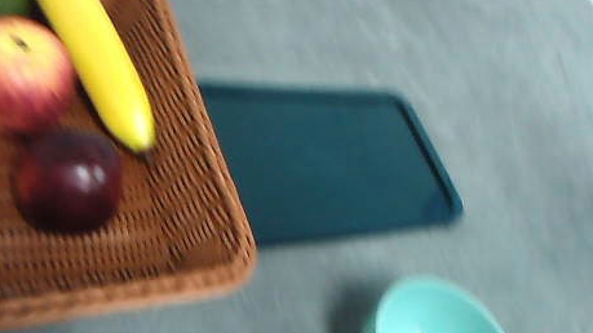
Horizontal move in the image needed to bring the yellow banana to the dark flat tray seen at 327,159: right.
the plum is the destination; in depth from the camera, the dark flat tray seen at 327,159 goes closer
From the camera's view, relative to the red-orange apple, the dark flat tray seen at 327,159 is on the right.
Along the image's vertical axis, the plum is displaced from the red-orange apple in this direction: down.
